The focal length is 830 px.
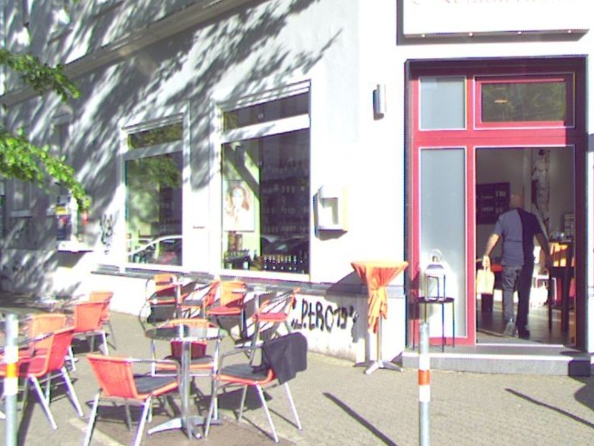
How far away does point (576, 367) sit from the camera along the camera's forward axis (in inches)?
321

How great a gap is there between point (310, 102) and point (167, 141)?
158 inches

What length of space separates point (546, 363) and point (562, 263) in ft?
8.40

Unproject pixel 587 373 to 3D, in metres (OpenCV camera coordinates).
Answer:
(2.95, 1.46, 8.12)

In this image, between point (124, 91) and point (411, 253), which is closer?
point (411, 253)

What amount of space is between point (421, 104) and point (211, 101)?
151 inches

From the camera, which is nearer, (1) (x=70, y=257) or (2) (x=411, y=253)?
(2) (x=411, y=253)

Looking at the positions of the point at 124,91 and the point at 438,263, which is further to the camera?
the point at 124,91

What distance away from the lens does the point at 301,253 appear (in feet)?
33.6

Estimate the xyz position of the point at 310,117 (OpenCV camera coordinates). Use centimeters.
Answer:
(18, -121, 994)

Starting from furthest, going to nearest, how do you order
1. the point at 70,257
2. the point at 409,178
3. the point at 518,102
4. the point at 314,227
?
1. the point at 70,257
2. the point at 518,102
3. the point at 314,227
4. the point at 409,178

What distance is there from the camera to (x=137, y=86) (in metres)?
14.2

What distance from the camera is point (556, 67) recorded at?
883cm

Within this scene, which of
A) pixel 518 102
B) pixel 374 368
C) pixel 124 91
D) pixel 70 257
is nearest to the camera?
pixel 374 368

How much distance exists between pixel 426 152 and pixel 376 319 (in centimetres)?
193

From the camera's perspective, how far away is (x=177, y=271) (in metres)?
13.0

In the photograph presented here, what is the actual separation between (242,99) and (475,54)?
12.2 feet

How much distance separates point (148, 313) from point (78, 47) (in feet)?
19.1

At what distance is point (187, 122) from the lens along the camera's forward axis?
1260 centimetres

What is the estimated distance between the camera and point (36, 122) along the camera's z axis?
1887cm

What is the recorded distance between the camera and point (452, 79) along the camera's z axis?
9144 mm

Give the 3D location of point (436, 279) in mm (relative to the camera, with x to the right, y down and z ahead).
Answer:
(1562, 606, 9085)

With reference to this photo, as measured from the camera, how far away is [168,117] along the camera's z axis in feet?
43.6
